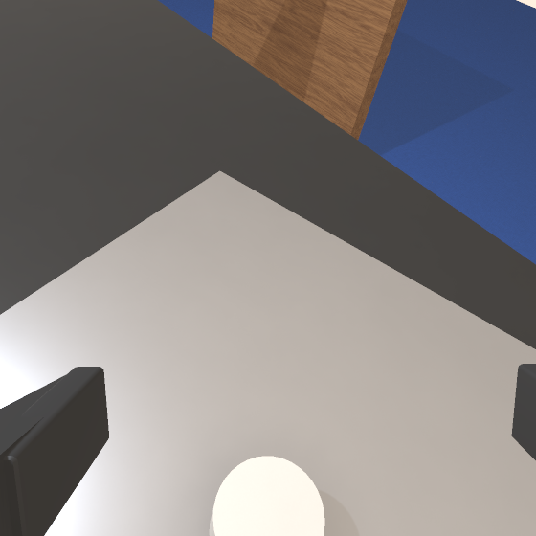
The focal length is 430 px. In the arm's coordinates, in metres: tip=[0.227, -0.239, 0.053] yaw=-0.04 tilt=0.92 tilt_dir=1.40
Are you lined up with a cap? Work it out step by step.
Cap: pixel (267, 501)
Going straight down, the gripper lands at: (250, 514)
Gap right in the picture ≈ 0.008 m
Gap up in the picture ≈ 0.006 m
Picture right, in the arm's axes = (cos(yaw), sin(yaw)) = (cos(-0.04), sin(-0.04)) = (0.999, -0.040)
Picture up, in the arm's axes = (-sin(yaw), cos(yaw)) = (0.040, 0.999)
Move = gap right * picture right + gap up * picture up = 0.008 * (0.999, -0.040) + 0.006 * (0.040, 0.999) = (0.008, 0.006) m
Goal = tip + move = (0.227, -0.239) + (0.008, 0.006) = (0.235, -0.233) m
Length of the move = sqrt(0.008^2 + 0.006^2) = 0.010 m
Lined up (within 0.02 m)? 0.010 < 0.02, so yes
